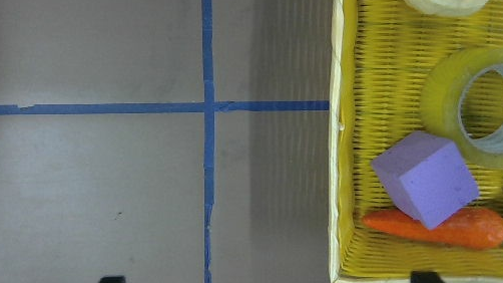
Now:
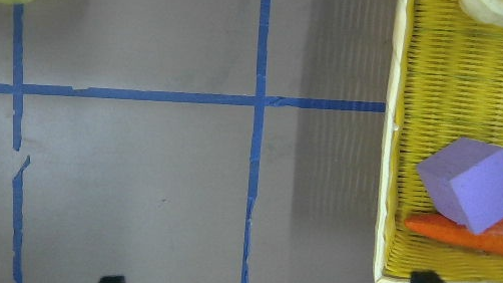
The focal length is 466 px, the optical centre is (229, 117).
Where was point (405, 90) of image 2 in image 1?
[354, 87]
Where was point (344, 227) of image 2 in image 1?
[304, 228]
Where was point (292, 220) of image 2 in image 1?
[251, 224]
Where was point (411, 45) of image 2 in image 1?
[357, 41]
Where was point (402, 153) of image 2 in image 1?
[356, 150]
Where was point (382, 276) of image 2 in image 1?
[338, 277]
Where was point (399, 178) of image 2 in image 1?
[354, 175]
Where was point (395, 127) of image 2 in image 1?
[340, 127]
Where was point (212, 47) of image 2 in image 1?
[156, 56]
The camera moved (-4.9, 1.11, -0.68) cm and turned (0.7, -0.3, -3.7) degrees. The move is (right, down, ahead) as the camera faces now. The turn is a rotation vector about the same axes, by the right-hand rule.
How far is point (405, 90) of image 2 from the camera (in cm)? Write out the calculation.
Same point in image 1: (354, 87)
Lens distortion: small
With the camera's turn undone = (354, 87) rotated by (-0.7, 0.3, 3.7) degrees = (358, 101)
Parallax in x = 358 - 405 = -47 px
Pixels from centre = 358 - 229 = 129 px
Depth = (focal length · move right - pixels from centre · move ahead) / parallax = (466 · (-4.9) - 129 · (-0.68)) / (-47) = (-2283.4 - (-87.72)) / (-47) = -2195.68 / (-47) = 46.7 cm
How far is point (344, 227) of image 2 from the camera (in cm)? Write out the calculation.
Same point in image 1: (304, 228)
Lens distortion: small
With the camera's turn undone = (304, 228) rotated by (-0.7, 0.3, 3.7) degrees = (299, 239)
Parallax in x = 299 - 344 = -45 px
Pixels from centre = 299 - 229 = 70 px
Depth = (focal length · move right - pixels from centre · move ahead) / parallax = (466 · (-4.9) - 70 · (-0.68)) / (-45) = (-2283.4 - (-47.6)) / (-45) = -2235.8 / (-45) = 49.7 cm
